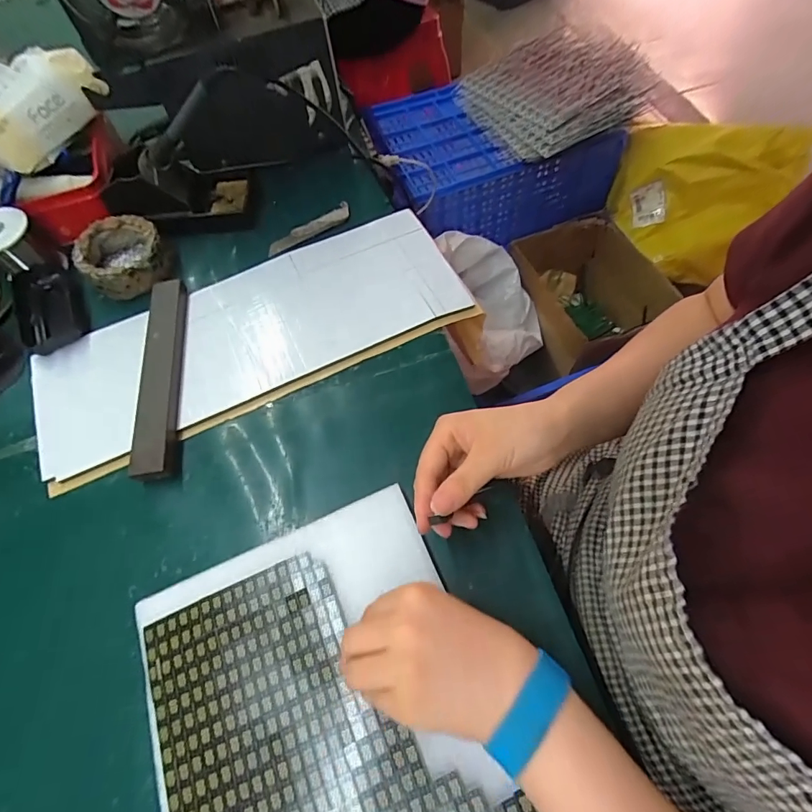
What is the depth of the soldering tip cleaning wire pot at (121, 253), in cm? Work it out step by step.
Opposite edges: (72, 259), (170, 259)
True size ≈ 10.4 cm
Size in pixels = 170 - 72 = 98 px
Focal length ≈ 460 px
Distance = focal length × true size / size in pixels = 460 × 10.4 / 98 = 48.8 cm
